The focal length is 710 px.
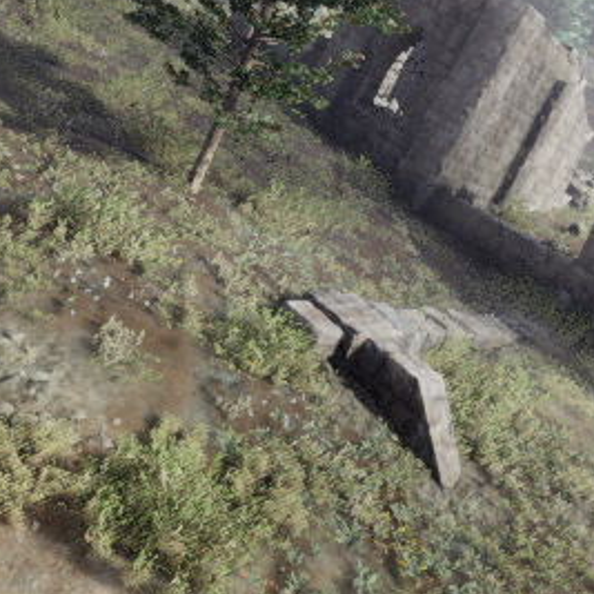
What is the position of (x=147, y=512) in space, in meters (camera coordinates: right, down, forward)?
(-1.21, 1.82, 6.87)

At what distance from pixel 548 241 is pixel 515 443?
14539mm

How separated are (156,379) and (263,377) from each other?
165 centimetres

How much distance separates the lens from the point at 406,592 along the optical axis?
7993 mm

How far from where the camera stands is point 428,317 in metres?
13.4

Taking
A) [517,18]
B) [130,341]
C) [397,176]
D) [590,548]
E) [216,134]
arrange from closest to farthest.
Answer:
[130,341], [590,548], [216,134], [517,18], [397,176]

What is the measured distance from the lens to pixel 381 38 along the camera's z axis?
22029mm

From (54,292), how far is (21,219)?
1.55 meters

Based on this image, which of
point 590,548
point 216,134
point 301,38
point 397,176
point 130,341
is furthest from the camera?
point 397,176

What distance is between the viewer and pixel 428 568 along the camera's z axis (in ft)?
27.9

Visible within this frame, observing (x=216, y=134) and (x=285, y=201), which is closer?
(x=216, y=134)

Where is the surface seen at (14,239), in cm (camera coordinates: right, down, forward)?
(-334, -79, 947)

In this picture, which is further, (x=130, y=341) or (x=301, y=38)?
(x=301, y=38)

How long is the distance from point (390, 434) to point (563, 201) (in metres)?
23.2

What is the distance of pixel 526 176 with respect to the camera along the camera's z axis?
80.6 ft

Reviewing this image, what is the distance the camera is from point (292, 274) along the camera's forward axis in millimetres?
12933

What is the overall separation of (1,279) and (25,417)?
225 centimetres

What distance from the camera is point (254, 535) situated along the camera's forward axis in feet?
23.5

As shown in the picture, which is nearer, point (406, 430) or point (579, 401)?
point (406, 430)

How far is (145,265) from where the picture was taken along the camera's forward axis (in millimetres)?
10402

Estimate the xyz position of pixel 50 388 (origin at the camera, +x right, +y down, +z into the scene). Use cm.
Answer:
(-233, 83, 776)

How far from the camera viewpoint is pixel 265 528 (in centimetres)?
734

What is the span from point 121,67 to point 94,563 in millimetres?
14043
